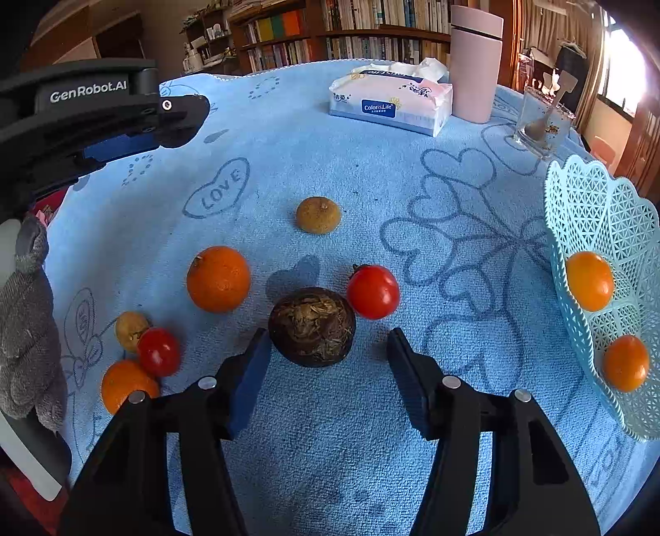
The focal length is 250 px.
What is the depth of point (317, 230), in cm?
15.7
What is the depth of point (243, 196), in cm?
19.7
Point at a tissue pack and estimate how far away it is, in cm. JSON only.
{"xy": [413, 103], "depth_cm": 19.8}
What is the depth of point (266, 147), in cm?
23.4
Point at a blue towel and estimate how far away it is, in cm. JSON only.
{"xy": [328, 457], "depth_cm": 9.4}
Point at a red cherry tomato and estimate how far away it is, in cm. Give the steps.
Position in the image: (372, 292)
Endpoints: (373, 265), (373, 319)
Size in the image = 319 - 265 = 54 px
Physical size: about 2.6 cm
Depth = focal length * physical size / size in the image = 250 * 2.6 / 54 = 12.0 cm
